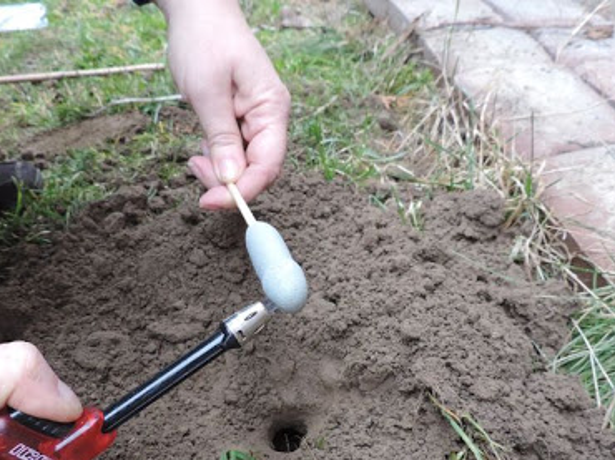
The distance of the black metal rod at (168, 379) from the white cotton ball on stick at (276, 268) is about 6.8 centimetres.
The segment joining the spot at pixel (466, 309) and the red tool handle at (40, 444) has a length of 22.5 centimetres.
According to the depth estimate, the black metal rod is 40.8 centimetres from the camera.
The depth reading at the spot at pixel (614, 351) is 49.2 centimetres.
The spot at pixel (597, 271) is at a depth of 52.7 centimetres.
